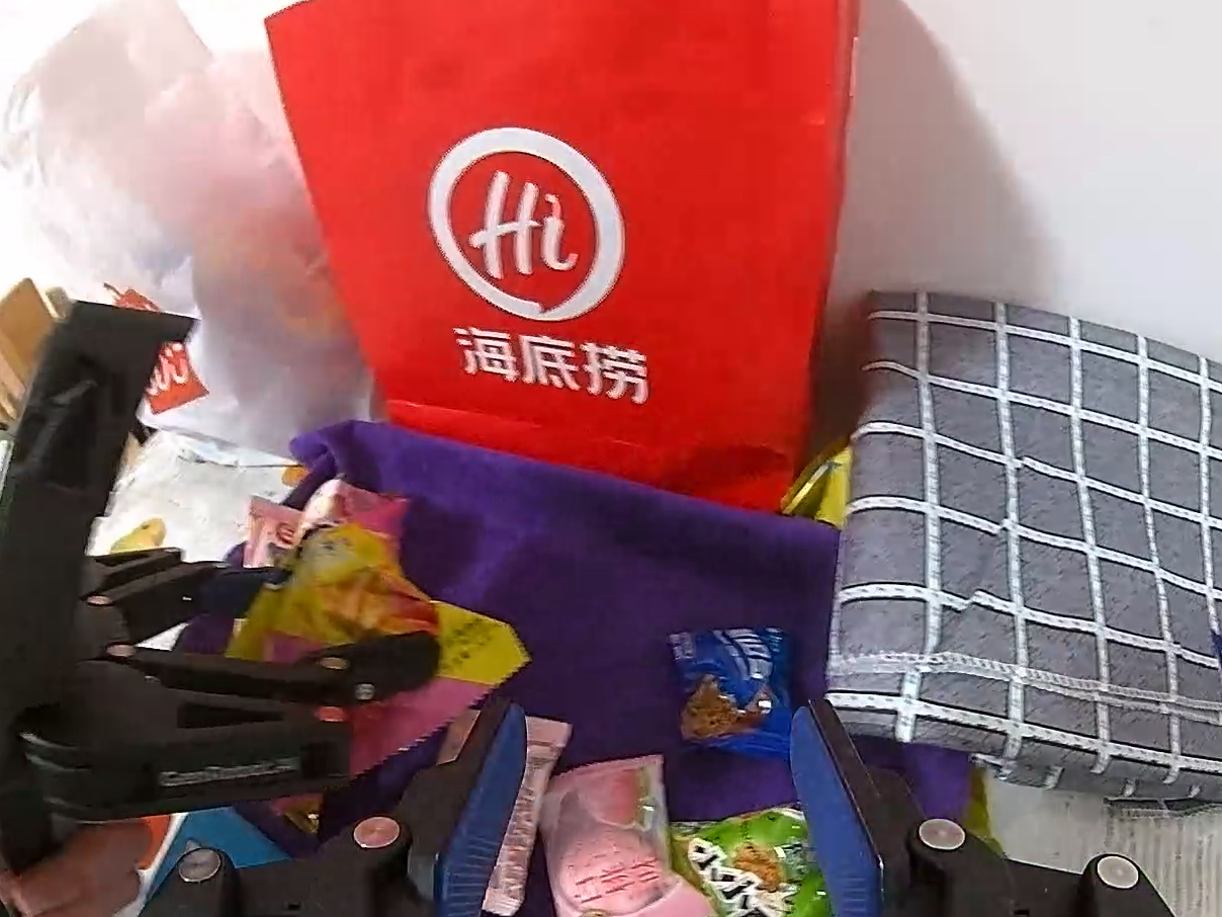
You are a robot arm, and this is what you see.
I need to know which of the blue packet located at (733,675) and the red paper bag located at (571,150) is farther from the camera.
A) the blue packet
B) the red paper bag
A
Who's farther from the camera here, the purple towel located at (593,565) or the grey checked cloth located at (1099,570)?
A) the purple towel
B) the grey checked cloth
A
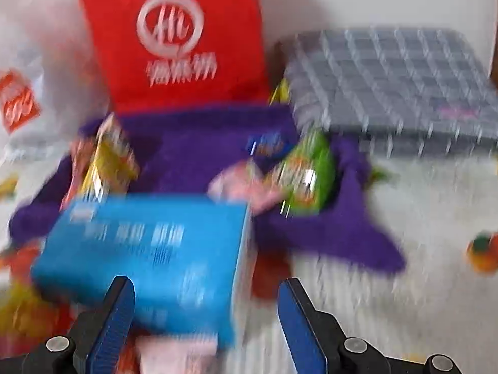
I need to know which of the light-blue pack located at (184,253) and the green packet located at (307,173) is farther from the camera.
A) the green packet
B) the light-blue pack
A
